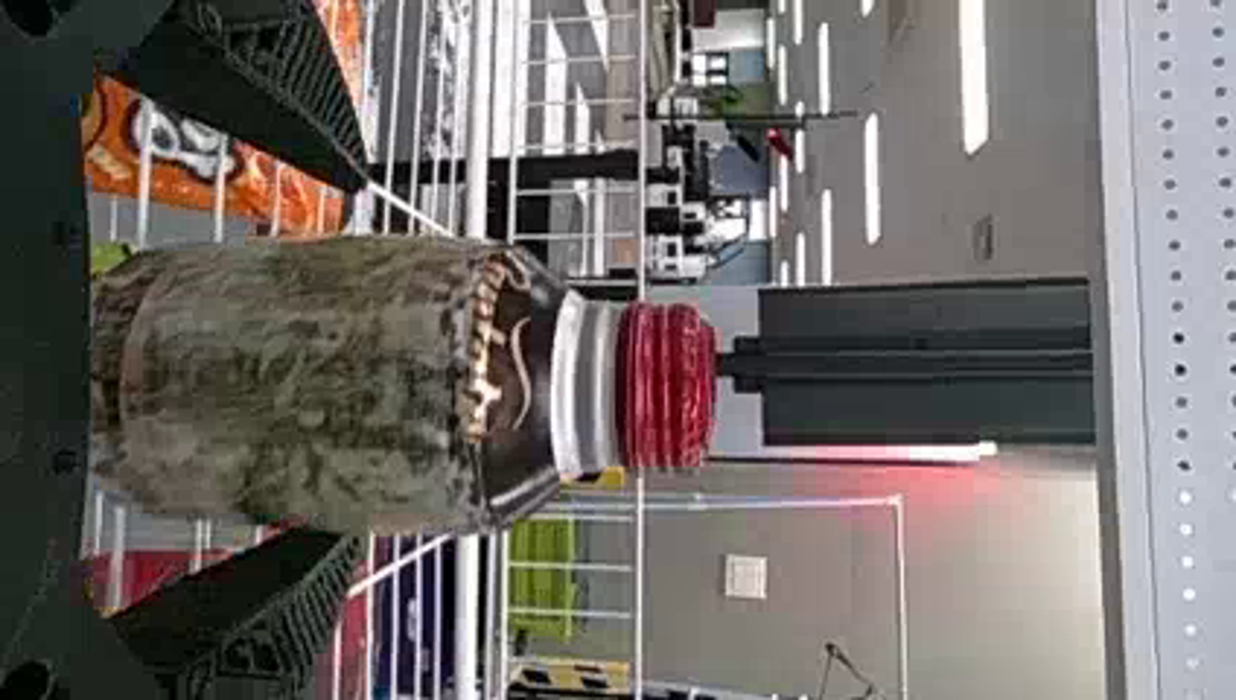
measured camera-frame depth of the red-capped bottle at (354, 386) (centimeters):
11.4
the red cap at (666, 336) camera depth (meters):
0.127
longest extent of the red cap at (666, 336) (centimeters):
3.3
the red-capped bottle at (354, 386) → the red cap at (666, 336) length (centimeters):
6.0
